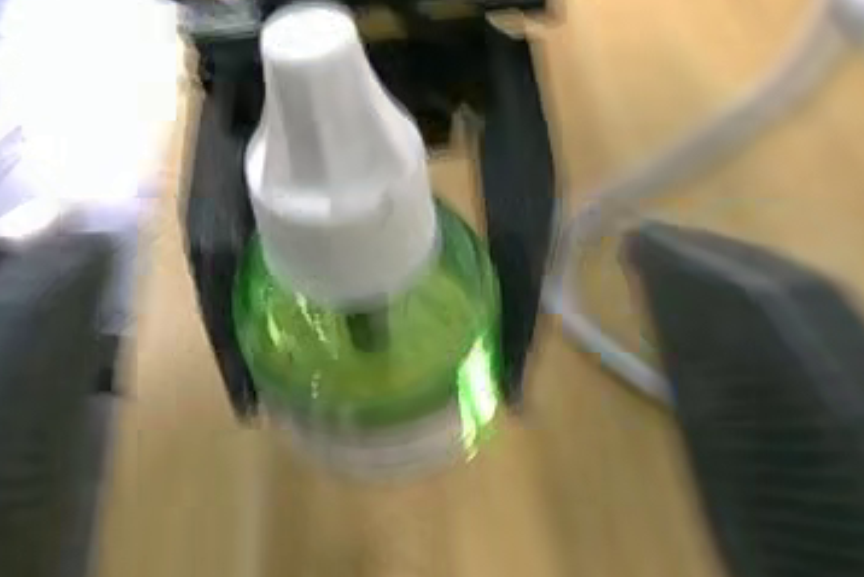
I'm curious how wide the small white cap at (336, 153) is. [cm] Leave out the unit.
2.3
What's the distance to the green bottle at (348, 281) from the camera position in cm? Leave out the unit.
12.4
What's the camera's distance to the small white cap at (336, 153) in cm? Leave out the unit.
11.1
